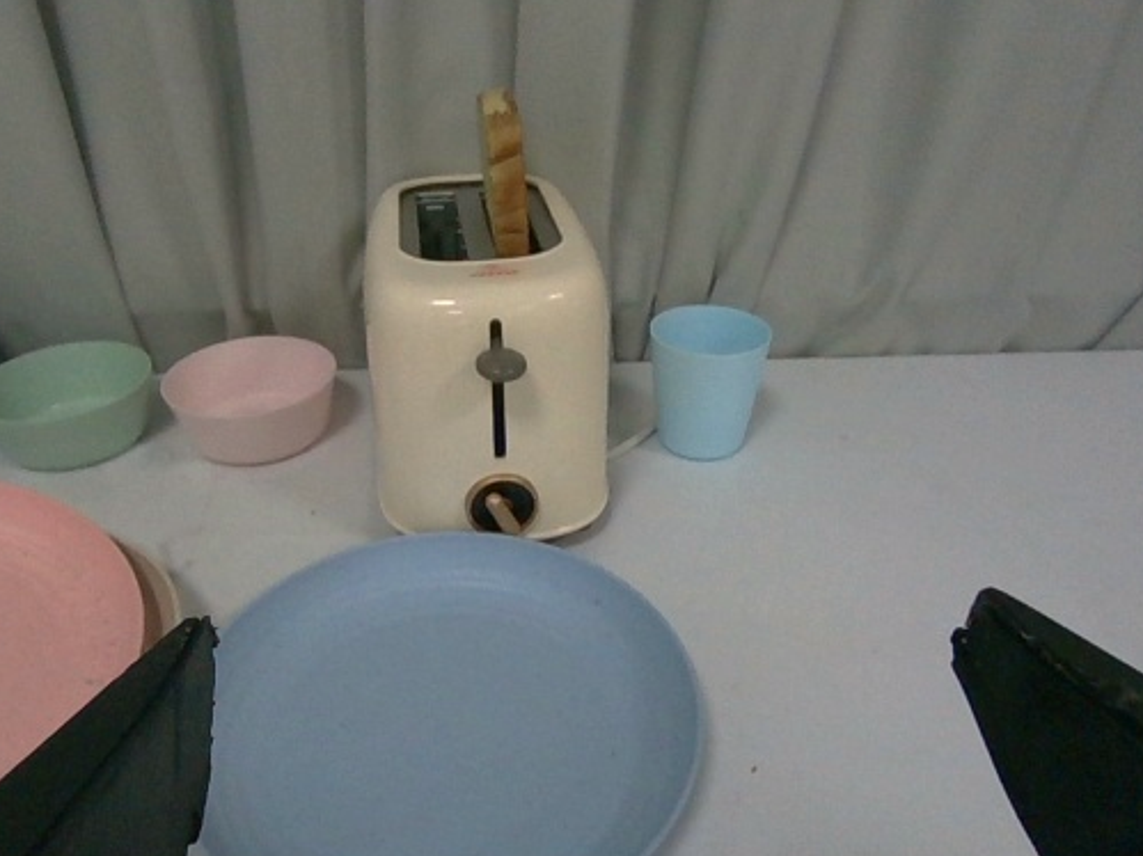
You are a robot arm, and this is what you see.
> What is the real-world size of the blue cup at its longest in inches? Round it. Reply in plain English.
The physical length of the blue cup comes to roughly 4 inches.
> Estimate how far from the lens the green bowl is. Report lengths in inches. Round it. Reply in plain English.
From where the picture was taken, the green bowl is about 23 inches away.
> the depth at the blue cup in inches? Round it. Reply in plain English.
Relative to the camera, the blue cup sits at a depth of 22 inches.
